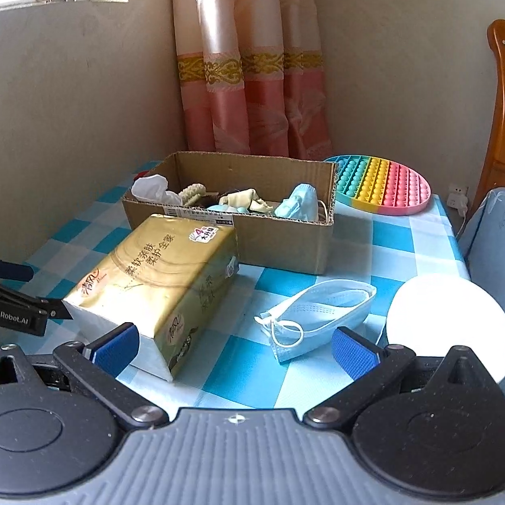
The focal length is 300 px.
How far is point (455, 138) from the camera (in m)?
0.832
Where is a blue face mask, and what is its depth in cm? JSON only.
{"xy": [301, 205], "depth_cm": 30.9}
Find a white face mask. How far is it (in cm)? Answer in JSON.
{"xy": [326, 305], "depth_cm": 20.7}
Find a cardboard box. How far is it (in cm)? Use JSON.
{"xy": [294, 245], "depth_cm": 27.8}
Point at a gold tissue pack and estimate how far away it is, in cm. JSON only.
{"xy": [165, 280], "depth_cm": 21.5}
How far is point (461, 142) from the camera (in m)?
0.828
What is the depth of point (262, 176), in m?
0.382
